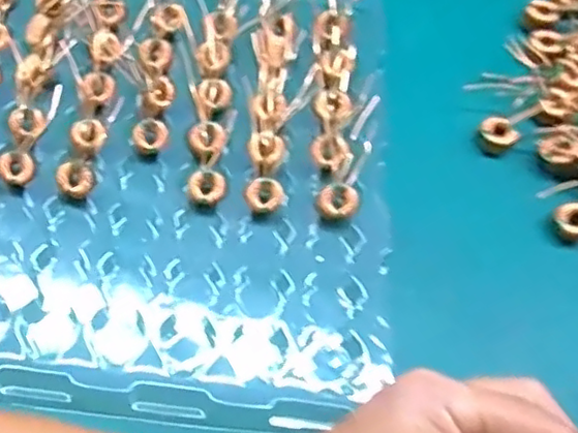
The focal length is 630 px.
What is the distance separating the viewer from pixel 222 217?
0.366m

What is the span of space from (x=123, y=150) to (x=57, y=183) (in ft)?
0.150

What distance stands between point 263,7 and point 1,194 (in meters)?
0.204

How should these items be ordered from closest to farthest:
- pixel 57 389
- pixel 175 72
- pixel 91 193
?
pixel 57 389 < pixel 91 193 < pixel 175 72

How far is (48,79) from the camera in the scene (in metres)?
0.382

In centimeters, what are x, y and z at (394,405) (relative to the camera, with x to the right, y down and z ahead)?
(4.1, 7.9, 27.5)

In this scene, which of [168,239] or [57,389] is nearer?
[57,389]

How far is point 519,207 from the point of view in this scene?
1.374 ft

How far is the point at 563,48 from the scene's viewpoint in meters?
0.463

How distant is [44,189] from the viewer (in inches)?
13.83

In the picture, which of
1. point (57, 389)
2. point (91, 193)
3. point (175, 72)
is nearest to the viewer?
point (57, 389)

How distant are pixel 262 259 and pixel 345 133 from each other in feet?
0.299

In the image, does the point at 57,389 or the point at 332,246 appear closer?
the point at 57,389

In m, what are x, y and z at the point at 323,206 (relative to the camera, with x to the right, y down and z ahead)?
(0.015, -0.004, 0.377)

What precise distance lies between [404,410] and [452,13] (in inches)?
11.57

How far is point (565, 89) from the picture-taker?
448 mm

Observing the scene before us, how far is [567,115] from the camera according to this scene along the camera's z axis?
0.434m

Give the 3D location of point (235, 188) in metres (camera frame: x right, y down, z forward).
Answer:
(-0.034, -0.015, 0.371)

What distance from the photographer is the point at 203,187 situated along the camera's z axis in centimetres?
36.9

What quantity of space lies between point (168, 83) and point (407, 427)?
24.5 cm

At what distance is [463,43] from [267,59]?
133 millimetres

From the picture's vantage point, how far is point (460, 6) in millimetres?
474
